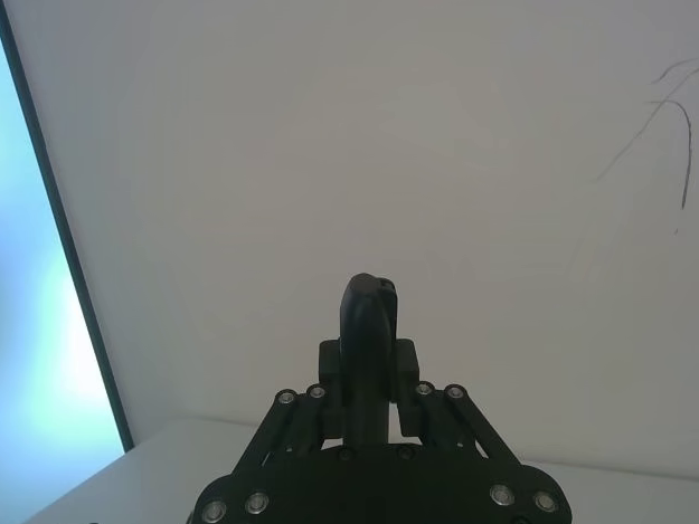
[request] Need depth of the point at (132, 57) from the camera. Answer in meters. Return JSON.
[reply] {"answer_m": 0.645}
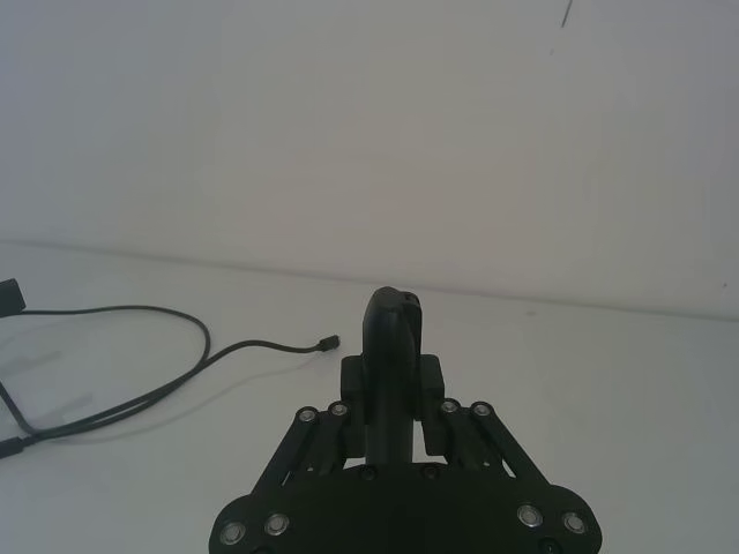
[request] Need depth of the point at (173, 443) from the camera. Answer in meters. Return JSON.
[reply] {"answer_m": 0.349}
